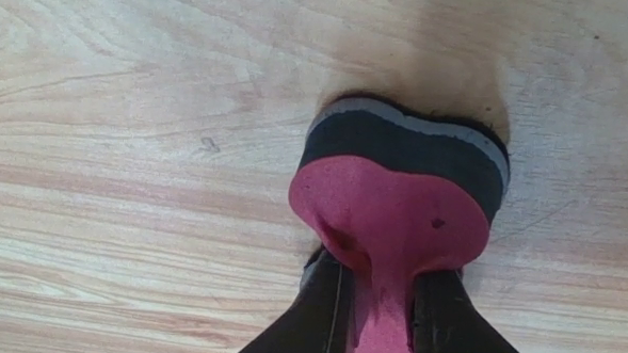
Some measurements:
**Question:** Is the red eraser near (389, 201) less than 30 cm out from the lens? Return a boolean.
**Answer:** true

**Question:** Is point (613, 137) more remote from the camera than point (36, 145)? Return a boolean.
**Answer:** false

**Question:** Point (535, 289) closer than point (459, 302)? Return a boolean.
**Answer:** false

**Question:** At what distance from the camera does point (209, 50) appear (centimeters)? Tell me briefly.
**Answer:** 12.7 cm from the camera.

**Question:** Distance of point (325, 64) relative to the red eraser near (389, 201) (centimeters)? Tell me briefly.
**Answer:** Around 2.7 cm.

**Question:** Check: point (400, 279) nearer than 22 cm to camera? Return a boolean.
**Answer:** true

